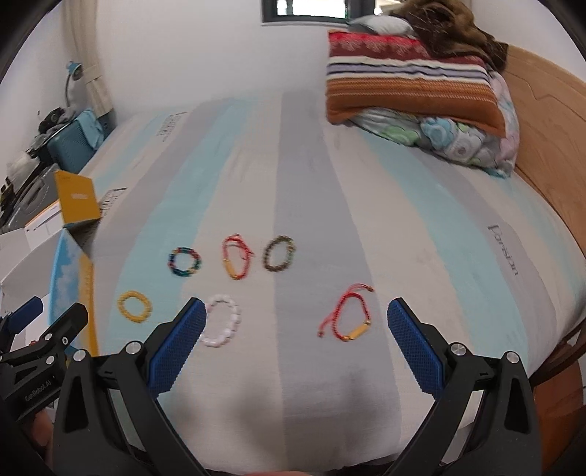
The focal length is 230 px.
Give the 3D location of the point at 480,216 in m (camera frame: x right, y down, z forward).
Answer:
(0.448, -0.053, 0.422)

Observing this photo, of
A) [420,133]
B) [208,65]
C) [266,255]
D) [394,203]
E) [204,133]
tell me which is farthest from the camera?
[208,65]

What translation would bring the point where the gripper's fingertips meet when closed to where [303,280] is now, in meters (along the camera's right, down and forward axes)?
(0.006, 0.026, 0.204)

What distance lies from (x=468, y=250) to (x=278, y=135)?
64.3 cm

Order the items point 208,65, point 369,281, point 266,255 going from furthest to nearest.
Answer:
point 208,65
point 266,255
point 369,281

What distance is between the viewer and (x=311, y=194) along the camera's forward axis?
0.48m

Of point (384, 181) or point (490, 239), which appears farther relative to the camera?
point (384, 181)

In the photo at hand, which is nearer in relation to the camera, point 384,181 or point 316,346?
point 316,346

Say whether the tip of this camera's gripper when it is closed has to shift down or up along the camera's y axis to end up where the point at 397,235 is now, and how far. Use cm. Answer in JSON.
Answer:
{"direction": "up", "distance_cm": 4.1}

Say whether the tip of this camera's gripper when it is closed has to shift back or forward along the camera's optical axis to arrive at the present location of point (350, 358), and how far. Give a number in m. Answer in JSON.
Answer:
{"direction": "forward", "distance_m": 0.127}

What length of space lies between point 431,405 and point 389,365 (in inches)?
3.56

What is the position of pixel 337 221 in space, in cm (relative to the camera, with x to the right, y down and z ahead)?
(7.1, -3.1, 41.7)

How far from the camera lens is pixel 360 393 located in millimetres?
224

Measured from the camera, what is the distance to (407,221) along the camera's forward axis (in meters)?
0.42

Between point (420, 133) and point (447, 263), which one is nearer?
point (447, 263)

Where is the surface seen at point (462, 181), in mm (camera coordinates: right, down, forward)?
(490, -172, 534)

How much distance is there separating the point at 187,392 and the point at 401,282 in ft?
1.16

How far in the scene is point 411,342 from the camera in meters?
0.08

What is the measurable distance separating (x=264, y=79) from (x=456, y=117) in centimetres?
90.6

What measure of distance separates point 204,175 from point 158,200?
0.458 ft

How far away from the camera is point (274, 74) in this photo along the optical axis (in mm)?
919

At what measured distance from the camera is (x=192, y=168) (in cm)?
57.4

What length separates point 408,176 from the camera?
0.54m

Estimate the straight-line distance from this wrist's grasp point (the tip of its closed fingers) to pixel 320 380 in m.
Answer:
0.18

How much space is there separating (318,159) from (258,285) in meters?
0.41

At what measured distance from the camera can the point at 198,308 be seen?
3.83 inches

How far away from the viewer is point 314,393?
8.95 inches
